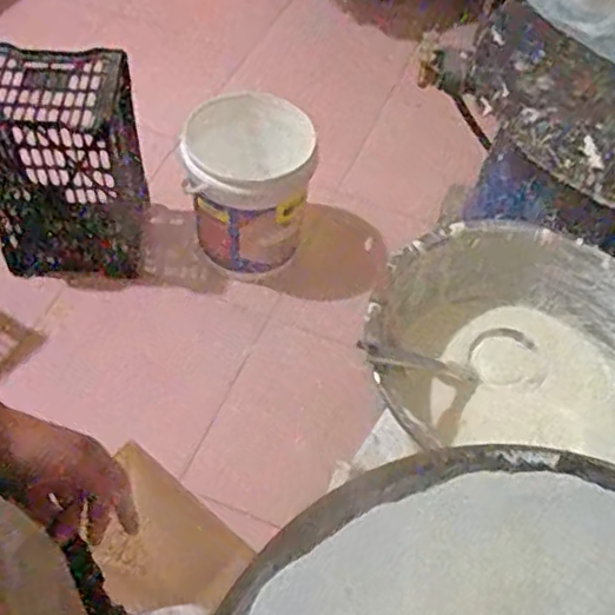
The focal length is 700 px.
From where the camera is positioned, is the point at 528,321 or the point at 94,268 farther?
the point at 94,268

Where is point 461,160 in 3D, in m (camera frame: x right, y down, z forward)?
(0.559, -0.526, 2.579)

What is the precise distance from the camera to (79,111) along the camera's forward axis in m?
1.45

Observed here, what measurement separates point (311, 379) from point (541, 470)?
1.16 meters

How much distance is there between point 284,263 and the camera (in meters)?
1.78

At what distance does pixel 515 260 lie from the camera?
1043 millimetres

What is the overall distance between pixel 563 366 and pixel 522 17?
60.5cm

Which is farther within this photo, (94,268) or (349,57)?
(349,57)

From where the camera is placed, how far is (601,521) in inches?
21.87

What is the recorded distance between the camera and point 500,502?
559mm

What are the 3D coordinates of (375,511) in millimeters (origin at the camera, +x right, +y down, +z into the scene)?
(55, 167, 554)

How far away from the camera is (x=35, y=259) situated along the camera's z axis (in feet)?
5.60

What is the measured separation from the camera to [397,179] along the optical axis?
2651mm

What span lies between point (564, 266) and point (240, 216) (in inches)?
32.17

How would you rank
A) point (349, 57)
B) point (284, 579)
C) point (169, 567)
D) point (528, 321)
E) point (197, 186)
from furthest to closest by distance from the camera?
point (349, 57)
point (197, 186)
point (169, 567)
point (528, 321)
point (284, 579)

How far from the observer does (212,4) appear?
104.94 inches

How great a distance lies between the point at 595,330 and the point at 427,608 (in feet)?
2.02

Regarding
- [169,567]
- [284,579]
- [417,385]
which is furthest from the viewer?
[169,567]

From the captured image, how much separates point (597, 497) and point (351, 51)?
7.545ft

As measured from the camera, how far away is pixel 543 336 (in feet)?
3.32

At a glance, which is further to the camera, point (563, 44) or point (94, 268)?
point (94, 268)

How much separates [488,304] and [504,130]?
0.26 meters

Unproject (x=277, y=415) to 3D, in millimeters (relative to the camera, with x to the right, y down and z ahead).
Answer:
(-75, 271, 1724)
